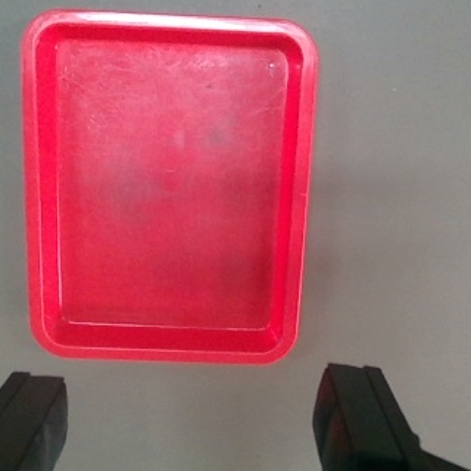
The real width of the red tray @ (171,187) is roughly 26.6 cm.
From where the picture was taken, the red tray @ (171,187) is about 56.0 cm away.
